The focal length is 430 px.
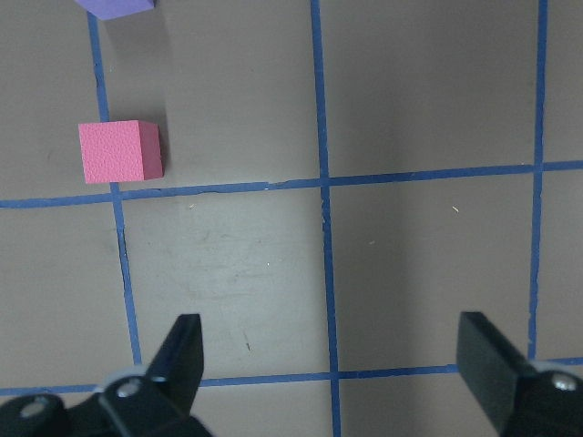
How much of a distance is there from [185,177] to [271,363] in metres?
0.247

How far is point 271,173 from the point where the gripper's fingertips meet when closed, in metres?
0.336

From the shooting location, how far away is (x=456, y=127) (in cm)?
47.0

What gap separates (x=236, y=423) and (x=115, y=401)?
0.495 meters

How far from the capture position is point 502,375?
0.368ft

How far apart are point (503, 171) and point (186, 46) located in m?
0.375

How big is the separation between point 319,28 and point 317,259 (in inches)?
10.04

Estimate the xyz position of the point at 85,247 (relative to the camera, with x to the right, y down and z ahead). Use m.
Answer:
(-0.250, 0.035, 0.498)

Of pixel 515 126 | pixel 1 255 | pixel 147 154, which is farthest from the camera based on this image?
pixel 1 255

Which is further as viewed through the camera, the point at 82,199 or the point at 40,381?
the point at 40,381

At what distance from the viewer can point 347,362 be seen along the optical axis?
520 mm

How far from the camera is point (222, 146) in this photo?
0.477 m

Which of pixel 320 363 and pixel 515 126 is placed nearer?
pixel 515 126

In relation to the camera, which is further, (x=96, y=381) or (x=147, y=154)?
(x=96, y=381)

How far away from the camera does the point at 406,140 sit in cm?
47.3

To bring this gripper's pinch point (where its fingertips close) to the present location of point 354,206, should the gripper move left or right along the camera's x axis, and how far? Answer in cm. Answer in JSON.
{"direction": "right", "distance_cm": 5.2}

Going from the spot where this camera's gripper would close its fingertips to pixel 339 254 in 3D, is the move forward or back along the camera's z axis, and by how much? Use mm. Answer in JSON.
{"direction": "forward", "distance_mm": 337}

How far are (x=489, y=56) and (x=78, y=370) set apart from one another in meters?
0.602

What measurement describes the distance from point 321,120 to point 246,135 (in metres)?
0.084

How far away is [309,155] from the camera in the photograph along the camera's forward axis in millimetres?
477

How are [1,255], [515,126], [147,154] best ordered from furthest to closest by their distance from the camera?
1. [1,255]
2. [515,126]
3. [147,154]

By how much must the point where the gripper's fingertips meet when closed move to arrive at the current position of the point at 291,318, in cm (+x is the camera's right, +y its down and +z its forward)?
(-2.0, 8.3, 35.1)

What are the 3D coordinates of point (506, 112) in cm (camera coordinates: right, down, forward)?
(22.7, -11.5, 46.7)

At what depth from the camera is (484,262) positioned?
49.6cm

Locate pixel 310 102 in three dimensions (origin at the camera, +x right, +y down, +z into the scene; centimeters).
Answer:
(1.2, -12.6, 46.7)

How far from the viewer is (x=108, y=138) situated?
16.47 inches

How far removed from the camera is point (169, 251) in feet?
1.634
